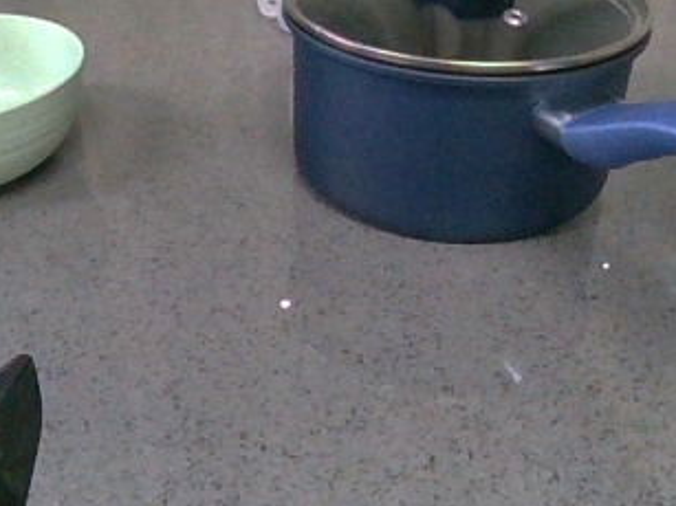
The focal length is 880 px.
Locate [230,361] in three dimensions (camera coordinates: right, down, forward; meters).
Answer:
(-0.040, 0.040, 0.328)

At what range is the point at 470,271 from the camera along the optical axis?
37.7 centimetres

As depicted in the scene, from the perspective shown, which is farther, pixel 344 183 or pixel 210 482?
pixel 344 183

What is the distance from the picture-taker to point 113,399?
311 millimetres

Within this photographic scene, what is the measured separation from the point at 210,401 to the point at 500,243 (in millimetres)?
155

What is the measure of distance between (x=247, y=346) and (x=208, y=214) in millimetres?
95

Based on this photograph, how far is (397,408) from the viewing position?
12.23 inches

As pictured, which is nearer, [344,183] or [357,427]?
[357,427]

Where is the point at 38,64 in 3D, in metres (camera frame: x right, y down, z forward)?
(-0.160, -0.101, 0.458)

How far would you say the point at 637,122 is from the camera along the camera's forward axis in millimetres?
306

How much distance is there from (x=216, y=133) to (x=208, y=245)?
107mm

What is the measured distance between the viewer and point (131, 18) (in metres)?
0.620

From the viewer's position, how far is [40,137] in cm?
40.3

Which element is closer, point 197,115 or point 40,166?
point 40,166

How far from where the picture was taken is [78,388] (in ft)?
1.033

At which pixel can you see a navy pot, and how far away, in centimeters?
(456, 119), 35.2 centimeters

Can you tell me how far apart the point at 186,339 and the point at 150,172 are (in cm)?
13.1

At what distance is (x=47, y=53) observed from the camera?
0.452 meters
